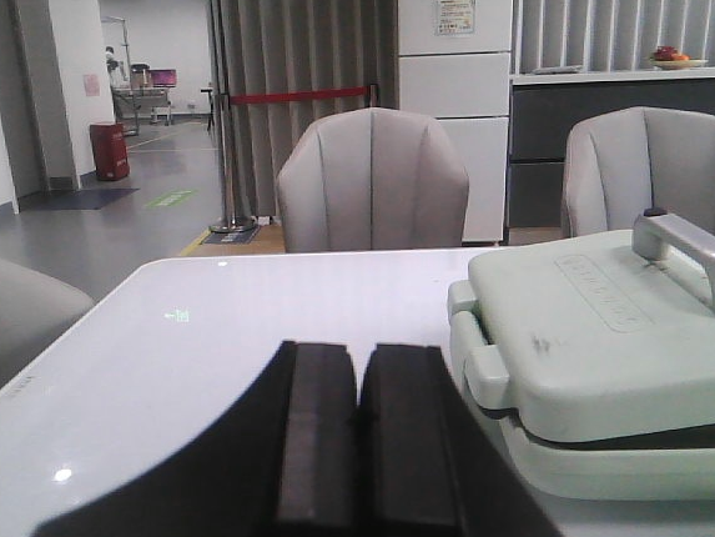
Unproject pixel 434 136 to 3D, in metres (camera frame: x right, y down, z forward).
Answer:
(0.196, -0.334, 1.541)

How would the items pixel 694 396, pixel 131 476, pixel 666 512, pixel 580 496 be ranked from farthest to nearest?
pixel 131 476, pixel 666 512, pixel 580 496, pixel 694 396

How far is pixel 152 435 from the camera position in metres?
0.498

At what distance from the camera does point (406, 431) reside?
8.7 cm

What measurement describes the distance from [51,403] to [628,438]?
0.470 meters

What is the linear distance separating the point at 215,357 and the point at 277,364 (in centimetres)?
54.2

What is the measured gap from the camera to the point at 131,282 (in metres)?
0.864

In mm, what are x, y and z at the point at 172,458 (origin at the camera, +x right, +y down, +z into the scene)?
(-23, 24, 77)

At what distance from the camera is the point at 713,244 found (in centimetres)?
39.4

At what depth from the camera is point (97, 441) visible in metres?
0.493

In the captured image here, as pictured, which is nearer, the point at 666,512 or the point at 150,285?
the point at 666,512

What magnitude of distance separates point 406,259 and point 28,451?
57.1cm

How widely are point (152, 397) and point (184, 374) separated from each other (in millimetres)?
45

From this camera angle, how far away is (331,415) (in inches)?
3.68

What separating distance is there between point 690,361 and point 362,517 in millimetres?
332

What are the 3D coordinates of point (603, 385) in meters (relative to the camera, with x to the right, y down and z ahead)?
(0.138, 0.065, 0.346)

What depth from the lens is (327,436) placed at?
0.290 ft

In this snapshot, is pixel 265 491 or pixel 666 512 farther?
pixel 666 512

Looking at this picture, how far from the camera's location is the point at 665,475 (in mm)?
352

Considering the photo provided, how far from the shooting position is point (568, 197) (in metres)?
1.280

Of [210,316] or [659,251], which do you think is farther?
[210,316]

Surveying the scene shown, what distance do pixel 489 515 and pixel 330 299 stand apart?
27.75 inches

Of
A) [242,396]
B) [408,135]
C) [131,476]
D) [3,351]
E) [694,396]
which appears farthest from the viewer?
[408,135]
